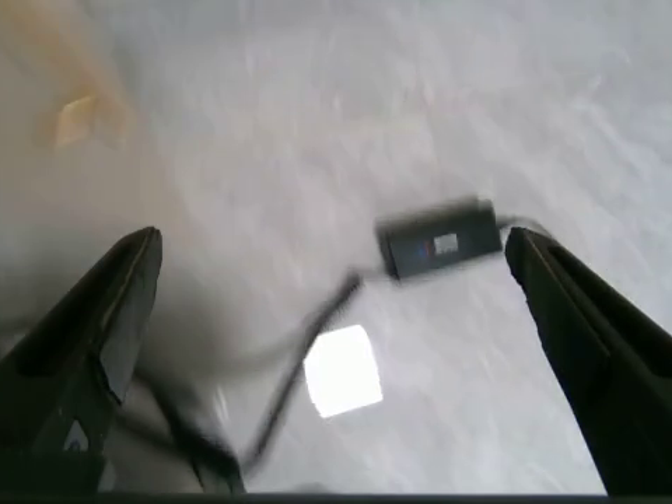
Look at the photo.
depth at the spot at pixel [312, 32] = 797 millimeters
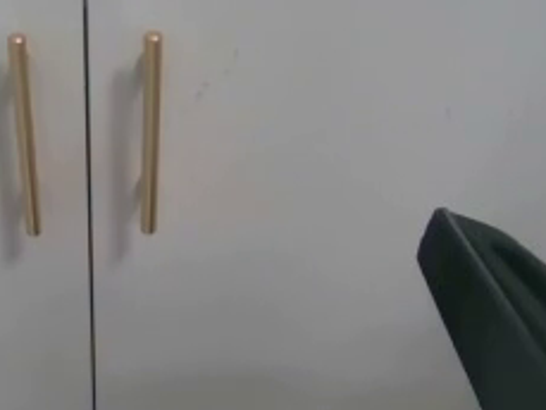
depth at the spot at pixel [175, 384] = 651 millimeters
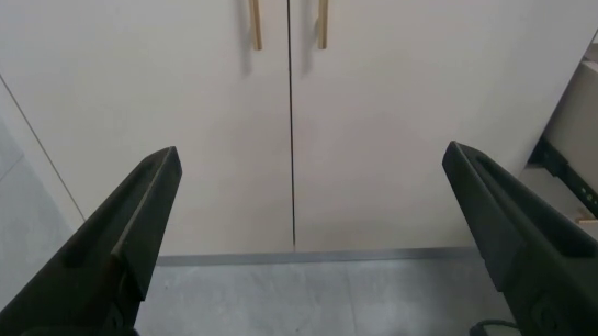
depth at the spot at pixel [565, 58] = 483 millimeters
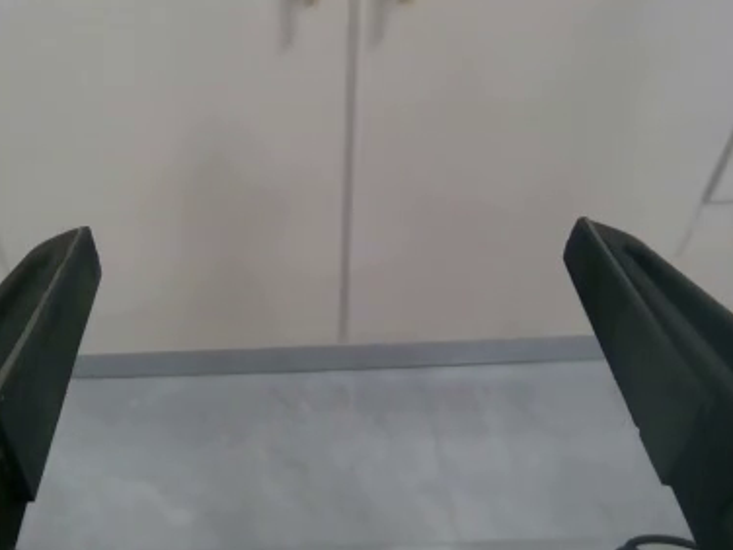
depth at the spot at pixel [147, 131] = 582 millimeters
